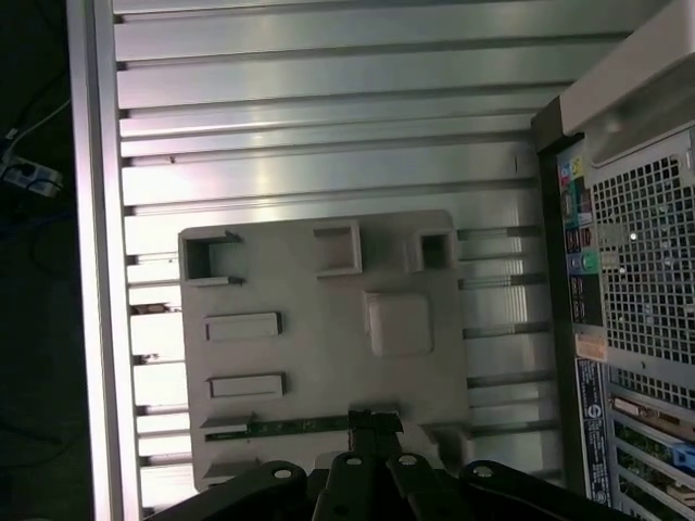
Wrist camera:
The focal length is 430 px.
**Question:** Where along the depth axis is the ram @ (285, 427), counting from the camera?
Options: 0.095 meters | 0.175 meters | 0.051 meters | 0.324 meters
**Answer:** 0.324 meters

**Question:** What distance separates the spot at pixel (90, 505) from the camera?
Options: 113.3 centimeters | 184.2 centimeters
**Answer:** 113.3 centimeters

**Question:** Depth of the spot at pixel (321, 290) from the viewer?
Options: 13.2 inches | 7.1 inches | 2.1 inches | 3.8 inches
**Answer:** 13.2 inches

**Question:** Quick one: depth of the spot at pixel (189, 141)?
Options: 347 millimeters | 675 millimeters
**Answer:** 347 millimeters

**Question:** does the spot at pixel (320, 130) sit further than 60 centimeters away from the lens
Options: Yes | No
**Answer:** No

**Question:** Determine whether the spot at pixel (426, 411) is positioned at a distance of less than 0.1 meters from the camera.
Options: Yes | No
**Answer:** No

